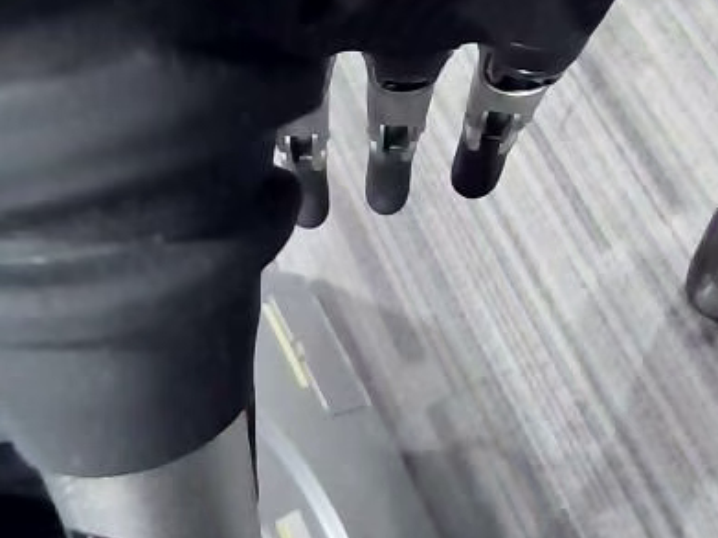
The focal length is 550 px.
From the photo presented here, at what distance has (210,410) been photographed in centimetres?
6.1

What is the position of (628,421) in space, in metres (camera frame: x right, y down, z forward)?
(0.252, 0.143, 0.536)

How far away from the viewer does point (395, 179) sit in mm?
174

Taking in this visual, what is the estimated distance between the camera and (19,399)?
0.05 meters

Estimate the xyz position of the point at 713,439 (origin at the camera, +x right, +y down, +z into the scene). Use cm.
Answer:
(31.4, 15.2, 51.1)

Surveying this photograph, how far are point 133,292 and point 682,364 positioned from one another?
0.57m

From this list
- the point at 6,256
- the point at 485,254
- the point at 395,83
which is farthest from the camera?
the point at 485,254

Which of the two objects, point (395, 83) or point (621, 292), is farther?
point (621, 292)

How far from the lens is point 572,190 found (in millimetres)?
560

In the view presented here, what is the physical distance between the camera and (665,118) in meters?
0.53

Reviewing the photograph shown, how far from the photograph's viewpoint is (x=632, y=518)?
0.53 metres

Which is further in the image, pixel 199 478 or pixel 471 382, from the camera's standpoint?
pixel 471 382

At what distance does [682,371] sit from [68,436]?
22.52 inches

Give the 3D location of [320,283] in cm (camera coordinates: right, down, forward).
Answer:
(-4.7, 1.8, 65.8)

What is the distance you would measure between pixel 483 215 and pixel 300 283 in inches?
8.69

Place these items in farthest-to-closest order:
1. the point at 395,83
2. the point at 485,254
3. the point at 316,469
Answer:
the point at 485,254 → the point at 316,469 → the point at 395,83

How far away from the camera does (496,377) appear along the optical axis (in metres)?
0.58

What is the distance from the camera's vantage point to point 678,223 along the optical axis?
0.53m

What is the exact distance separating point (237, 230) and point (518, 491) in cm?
58.6

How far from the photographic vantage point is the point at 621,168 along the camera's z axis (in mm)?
544

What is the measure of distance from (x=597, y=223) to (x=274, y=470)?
1.246 feet

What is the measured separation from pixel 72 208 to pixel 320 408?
0.51 metres
